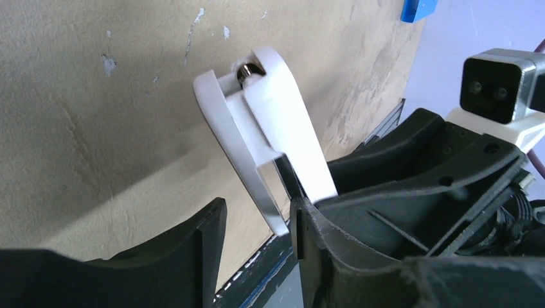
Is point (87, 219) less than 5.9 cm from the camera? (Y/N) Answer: N
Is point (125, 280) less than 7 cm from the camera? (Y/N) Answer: Y
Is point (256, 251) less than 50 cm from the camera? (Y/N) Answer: Y
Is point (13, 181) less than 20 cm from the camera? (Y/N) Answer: Y
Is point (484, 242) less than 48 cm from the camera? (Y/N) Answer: Y
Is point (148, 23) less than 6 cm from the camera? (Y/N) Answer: N
